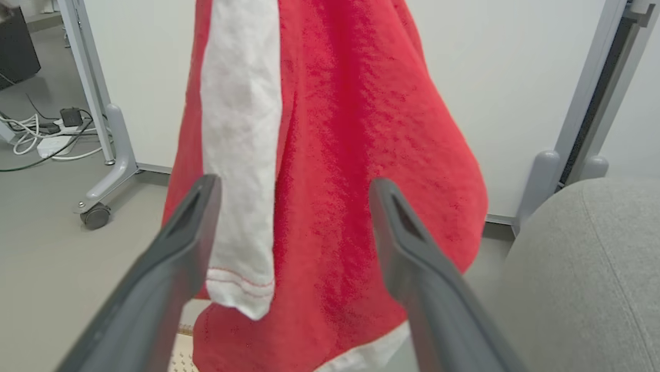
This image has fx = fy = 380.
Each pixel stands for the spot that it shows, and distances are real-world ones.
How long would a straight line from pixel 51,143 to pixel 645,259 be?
Around 1463 mm.
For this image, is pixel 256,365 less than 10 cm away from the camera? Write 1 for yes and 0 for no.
0
